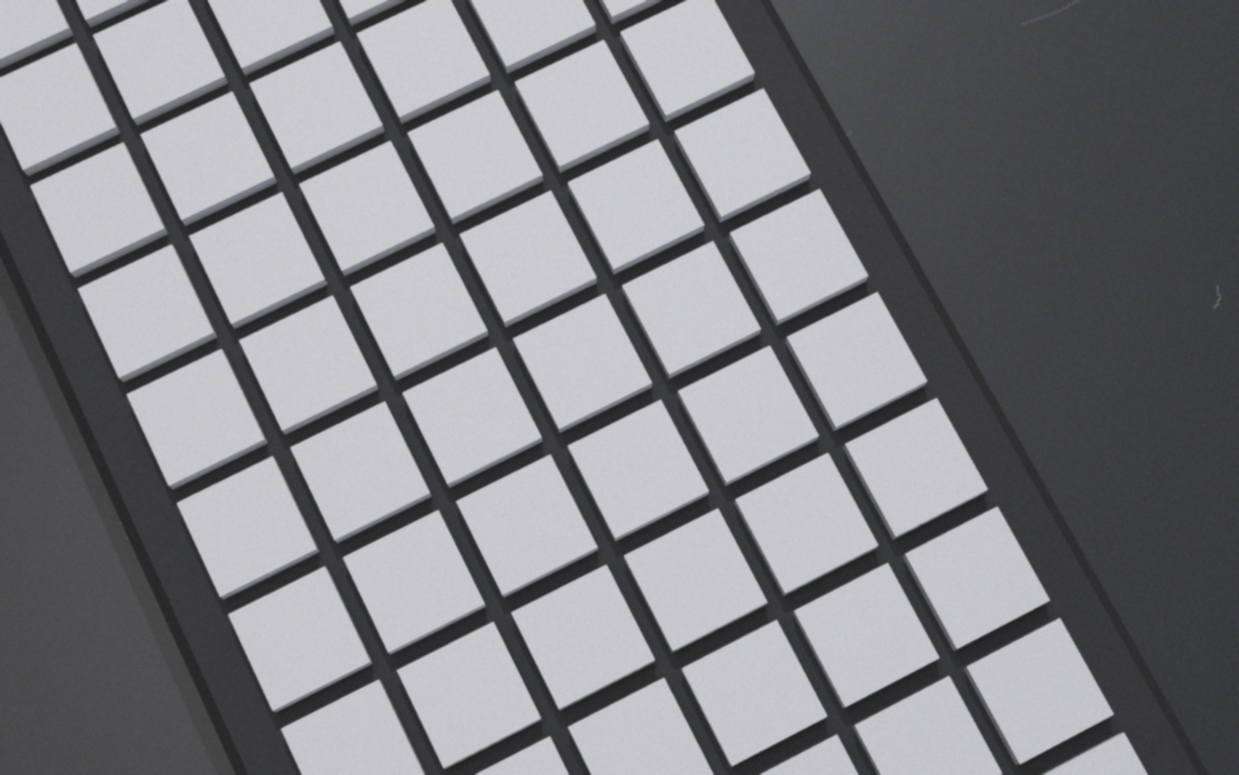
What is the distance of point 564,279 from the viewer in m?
0.307

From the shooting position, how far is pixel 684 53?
0.315m

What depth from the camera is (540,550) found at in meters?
0.297

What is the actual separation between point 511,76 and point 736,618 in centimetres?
9.5

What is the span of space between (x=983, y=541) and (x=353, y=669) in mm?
97

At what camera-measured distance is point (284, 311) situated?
1.012ft

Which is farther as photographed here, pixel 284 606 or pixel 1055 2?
pixel 1055 2

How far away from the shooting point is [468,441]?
0.301 metres

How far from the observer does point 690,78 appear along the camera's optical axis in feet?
1.032

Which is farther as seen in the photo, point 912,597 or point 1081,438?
point 1081,438

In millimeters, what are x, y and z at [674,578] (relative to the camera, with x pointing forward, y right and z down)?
(296, 8, 29)

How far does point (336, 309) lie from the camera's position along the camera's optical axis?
306 millimetres

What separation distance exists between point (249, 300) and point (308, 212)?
0.70 inches

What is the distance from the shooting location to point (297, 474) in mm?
303

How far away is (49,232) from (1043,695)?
17.0 cm

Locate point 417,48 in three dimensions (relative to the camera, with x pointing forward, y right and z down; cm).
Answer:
(31.6, -3.2, -5.4)

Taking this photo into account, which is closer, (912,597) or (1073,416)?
(912,597)

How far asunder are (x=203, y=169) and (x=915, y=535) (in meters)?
0.125

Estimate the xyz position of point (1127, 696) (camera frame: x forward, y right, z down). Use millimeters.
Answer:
(295, 76, 46)

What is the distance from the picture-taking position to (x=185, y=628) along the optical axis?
0.297 meters

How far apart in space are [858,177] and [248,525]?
110mm
